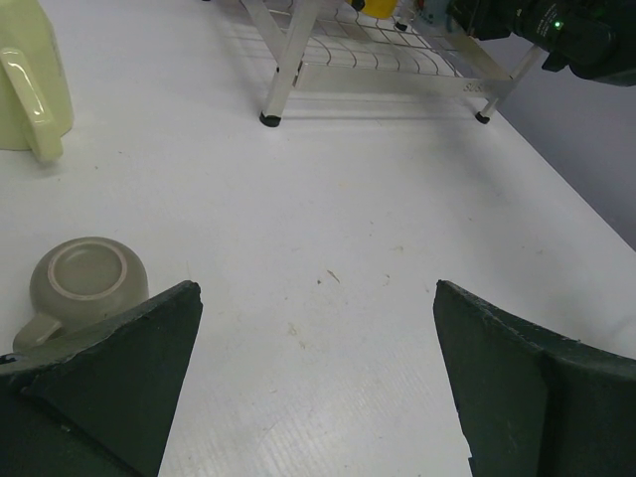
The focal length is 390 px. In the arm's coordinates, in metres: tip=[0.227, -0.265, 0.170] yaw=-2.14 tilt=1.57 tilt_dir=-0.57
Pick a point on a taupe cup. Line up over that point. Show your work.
Taupe cup: pixel (91, 278)
Where the gripper would land: (235, 402)
Offset right in the picture ≈ -0.100 m
Offset up in the picture ≈ 0.042 m
Picture right, in the arm's axes = (cos(yaw), sin(yaw)) = (cos(-2.14), sin(-2.14)) = (-0.539, -0.842)
Picture up, in the arm's axes = (-sin(yaw), cos(yaw)) = (0.842, -0.539)
Move = offset right × picture right + offset up × picture up = -0.100 × (-0.539, -0.842) + 0.042 × (0.842, -0.539) = (0.089, 0.062) m
Target = tip + move = (0.227, -0.265) + (0.089, 0.062) = (0.316, -0.203) m
Length of the move = √(0.089² + 0.062²) = 0.108 m
Lined up to begin with (within 0.02 m)? 0.108 ≥ 0.02, so no
